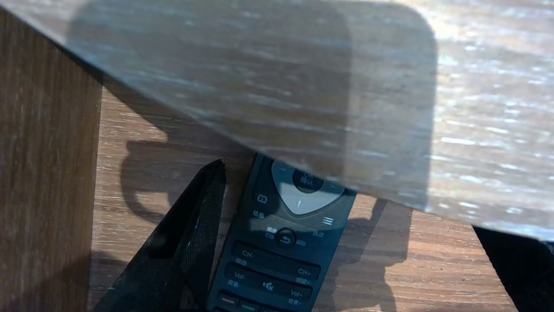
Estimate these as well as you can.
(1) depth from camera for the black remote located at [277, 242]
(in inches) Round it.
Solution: approximately 5in
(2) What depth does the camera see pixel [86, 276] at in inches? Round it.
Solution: approximately 5in
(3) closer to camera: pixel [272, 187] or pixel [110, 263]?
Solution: pixel [272, 187]
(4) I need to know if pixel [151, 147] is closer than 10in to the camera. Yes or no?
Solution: yes
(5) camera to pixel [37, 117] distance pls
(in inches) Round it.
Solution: approximately 4in
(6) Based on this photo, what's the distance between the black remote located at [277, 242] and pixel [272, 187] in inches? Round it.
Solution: approximately 1in
